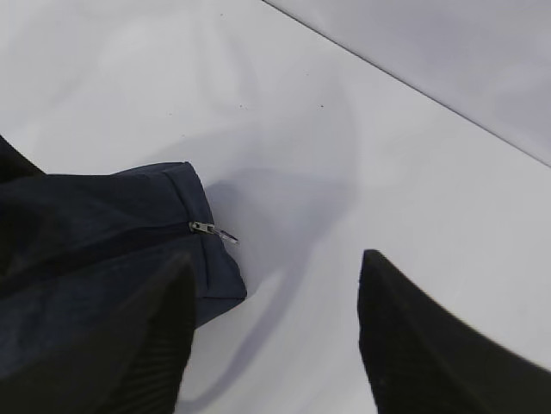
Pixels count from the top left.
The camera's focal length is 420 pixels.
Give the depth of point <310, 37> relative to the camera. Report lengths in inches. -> Looks like 17.1in.
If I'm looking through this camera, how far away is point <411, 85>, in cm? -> Depth: 38.6cm.
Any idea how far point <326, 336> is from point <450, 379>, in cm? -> roughly 29.1cm
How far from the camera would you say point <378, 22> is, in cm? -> Looks like 38.9cm.
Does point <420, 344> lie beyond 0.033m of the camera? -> yes
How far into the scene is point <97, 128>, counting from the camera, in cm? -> Estimated at 48.5cm.
